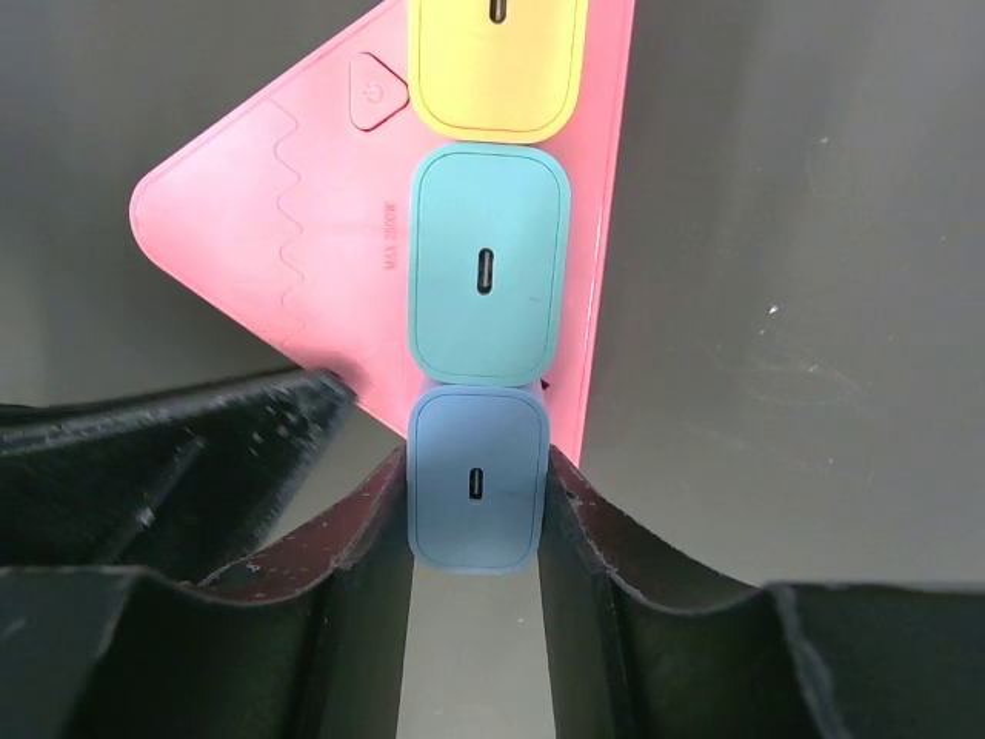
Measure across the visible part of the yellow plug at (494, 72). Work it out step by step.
Physical size ≈ 3.0 cm
Endpoints: (408, 72), (580, 72)
Size in the image = 580 - 408 = 172 px
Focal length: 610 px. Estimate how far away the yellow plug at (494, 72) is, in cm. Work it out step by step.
Distance from the camera = focal length · physical size / size in the image = 610 · 3.0 / 172 = 10.6 cm
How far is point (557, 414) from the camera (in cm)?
16.8
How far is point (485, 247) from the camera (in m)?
0.11
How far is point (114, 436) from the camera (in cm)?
12.2
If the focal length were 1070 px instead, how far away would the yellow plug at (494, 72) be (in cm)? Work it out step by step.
Distance from the camera = focal length · physical size / size in the image = 1070 · 3.0 / 172 = 18.7 cm
